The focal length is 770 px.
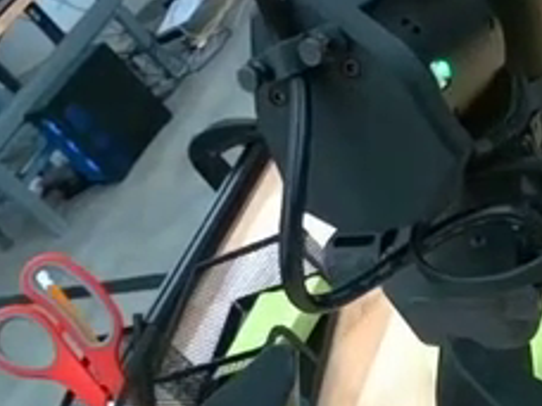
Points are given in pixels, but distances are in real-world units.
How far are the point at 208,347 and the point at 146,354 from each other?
0.445 feet

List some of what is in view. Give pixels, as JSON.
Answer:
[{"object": "organizer", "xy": [205, 381]}]

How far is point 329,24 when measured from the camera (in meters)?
0.222

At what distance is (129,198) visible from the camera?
3311 mm

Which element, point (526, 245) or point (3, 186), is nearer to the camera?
point (526, 245)

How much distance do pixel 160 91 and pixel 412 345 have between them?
3.713 meters

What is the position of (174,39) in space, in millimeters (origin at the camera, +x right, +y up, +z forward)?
(-516, 882, 4244)

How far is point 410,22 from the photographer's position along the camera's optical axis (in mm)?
232

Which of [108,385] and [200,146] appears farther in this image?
[200,146]

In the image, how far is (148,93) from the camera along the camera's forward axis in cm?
370.3

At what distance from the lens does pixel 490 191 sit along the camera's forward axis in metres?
0.274

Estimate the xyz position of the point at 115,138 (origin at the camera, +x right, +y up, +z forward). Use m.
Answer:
(-0.699, 0.285, 3.531)

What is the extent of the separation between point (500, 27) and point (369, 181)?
0.084 metres

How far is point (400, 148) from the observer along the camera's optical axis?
0.220 meters

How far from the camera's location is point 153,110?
12.140 feet

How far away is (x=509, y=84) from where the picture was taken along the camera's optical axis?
0.274 m

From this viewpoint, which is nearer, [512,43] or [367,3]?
[367,3]

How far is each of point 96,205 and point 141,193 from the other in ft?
1.243
